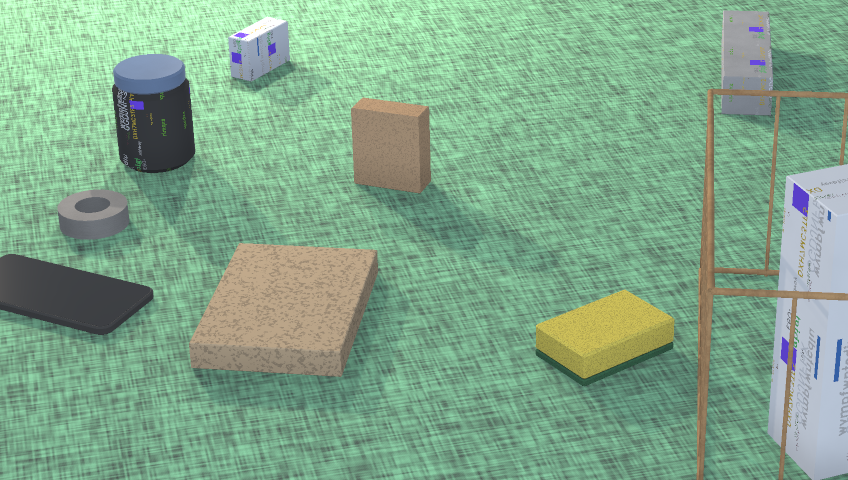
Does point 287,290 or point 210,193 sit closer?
point 287,290

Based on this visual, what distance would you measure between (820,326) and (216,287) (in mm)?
550

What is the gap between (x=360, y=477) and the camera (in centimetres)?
135.2

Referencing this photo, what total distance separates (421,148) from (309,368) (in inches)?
13.13

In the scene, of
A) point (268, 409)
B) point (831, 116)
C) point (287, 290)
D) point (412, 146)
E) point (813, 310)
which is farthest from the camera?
point (831, 116)

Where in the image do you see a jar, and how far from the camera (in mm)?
(153, 113), 1771 mm

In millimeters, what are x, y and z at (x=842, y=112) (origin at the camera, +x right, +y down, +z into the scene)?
(420, -128, 1892)

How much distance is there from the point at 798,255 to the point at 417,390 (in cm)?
32.4

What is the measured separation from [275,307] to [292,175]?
0.29 meters

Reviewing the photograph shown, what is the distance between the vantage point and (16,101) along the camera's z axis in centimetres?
196.7

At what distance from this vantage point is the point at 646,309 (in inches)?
58.92

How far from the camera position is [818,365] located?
1.29m

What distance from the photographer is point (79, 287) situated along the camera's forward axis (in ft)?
5.23

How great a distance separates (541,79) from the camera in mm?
1985

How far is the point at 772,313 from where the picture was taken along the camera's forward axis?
1543mm

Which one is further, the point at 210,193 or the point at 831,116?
the point at 831,116

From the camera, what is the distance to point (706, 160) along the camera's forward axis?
4.938ft

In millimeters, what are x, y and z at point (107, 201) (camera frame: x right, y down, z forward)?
(-288, -35, 1717)
